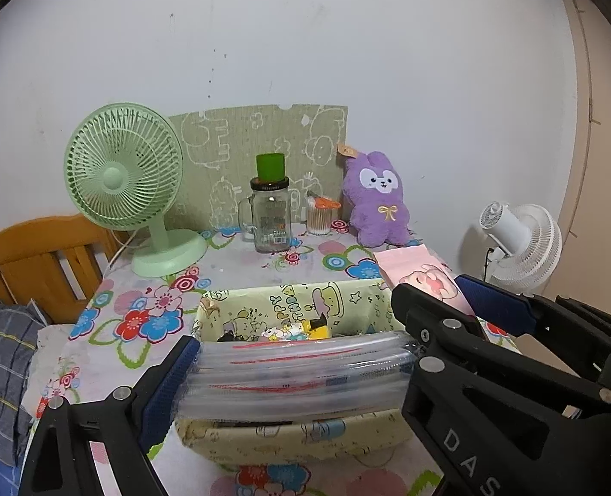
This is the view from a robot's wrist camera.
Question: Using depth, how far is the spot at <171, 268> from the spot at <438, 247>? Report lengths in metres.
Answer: About 0.755 m

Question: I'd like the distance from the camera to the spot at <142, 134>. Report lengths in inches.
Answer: About 11.7 in

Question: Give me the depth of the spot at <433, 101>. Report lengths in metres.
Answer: About 0.547 m

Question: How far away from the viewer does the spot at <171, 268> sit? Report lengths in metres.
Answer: About 0.456 m

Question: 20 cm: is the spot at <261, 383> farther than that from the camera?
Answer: Nope

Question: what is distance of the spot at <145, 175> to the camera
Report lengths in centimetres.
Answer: About 32.6 cm

